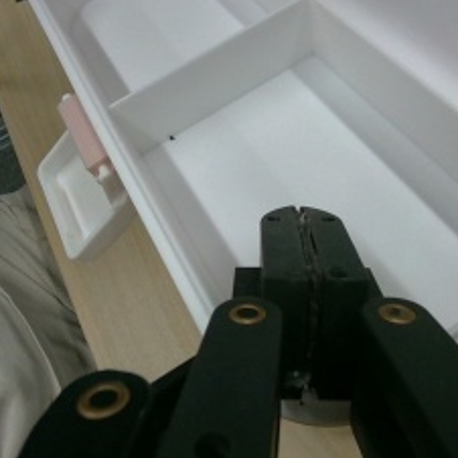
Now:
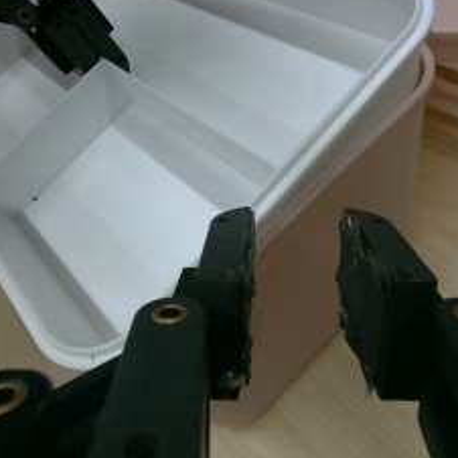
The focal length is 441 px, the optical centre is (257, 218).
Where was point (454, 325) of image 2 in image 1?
on the gripper
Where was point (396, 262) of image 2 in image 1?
on the gripper
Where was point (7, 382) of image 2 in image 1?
on the gripper
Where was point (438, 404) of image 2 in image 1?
on the gripper
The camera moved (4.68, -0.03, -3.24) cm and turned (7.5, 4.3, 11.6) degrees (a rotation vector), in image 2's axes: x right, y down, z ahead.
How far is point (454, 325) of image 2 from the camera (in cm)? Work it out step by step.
Same point in image 1: it moves with the camera, so can't triangulate
Depth by eye ~ 6.6 cm
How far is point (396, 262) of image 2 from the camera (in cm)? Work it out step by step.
Same point in image 1: it moves with the camera, so can't triangulate
Depth by eye ~ 7.7 cm
